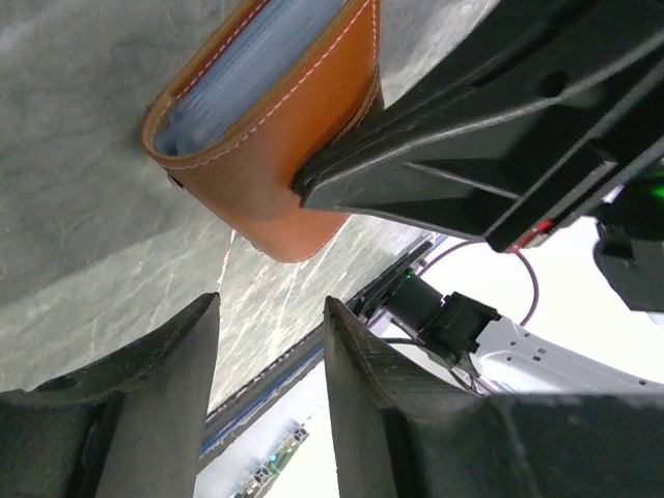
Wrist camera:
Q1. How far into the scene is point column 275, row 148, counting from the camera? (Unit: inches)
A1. Maybe 5.0 inches.

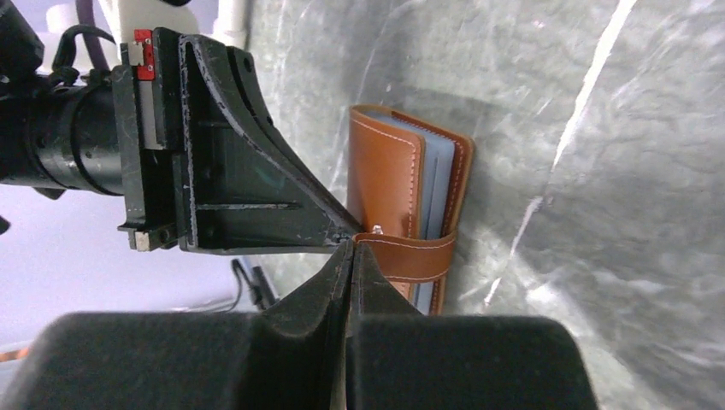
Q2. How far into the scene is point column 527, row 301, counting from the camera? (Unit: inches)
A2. Maybe 5.6 inches.

